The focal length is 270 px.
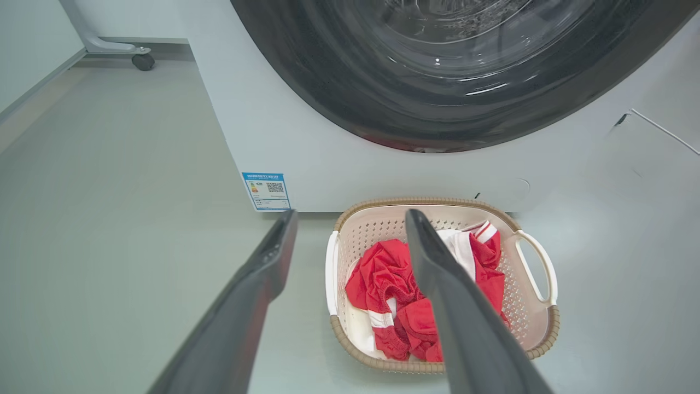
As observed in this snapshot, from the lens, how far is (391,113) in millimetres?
355

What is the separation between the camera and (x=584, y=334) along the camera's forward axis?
1.604 ft

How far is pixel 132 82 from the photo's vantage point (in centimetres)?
91.7

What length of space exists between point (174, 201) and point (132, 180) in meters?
0.142

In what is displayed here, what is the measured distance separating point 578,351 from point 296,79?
0.661 m

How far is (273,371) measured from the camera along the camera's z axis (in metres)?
0.419

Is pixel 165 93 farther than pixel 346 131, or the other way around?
pixel 165 93

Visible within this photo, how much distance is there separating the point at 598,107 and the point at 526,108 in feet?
0.416

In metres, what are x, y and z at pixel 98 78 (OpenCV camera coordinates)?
(-0.926, -0.484, 0.922)

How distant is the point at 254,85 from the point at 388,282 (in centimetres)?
35.7

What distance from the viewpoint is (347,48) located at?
30.4 centimetres

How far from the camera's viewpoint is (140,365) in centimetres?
40.7

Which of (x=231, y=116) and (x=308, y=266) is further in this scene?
(x=308, y=266)

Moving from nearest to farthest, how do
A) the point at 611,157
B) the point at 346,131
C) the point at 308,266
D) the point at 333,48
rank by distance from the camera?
the point at 333,48
the point at 346,131
the point at 308,266
the point at 611,157

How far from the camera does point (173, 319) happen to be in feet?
1.498

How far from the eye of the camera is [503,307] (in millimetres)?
420

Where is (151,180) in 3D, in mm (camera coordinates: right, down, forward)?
(-496, -74, 647)
